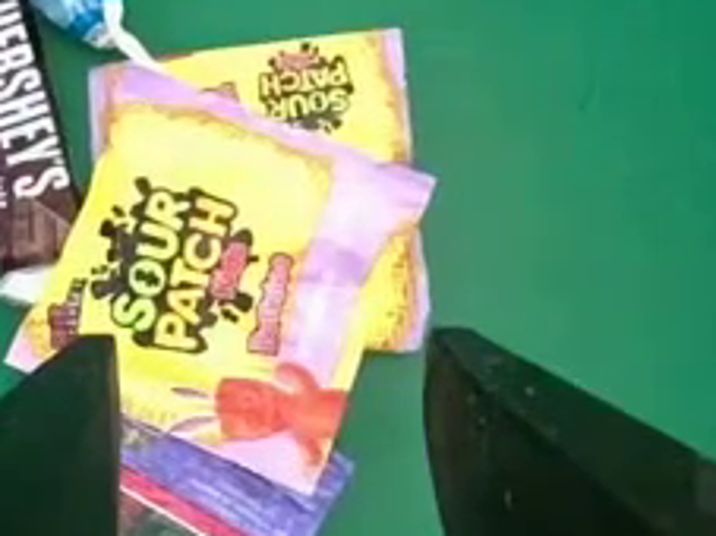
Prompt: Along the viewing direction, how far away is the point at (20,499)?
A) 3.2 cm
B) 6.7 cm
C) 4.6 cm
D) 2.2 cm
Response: B

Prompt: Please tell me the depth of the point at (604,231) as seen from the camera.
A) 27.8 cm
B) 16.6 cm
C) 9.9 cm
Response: A

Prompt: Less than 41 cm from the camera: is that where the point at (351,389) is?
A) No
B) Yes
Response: B

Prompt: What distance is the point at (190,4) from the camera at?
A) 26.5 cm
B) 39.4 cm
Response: A

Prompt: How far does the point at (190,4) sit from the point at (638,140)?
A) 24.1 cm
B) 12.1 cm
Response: B

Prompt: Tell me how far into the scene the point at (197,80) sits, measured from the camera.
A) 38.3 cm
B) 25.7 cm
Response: B

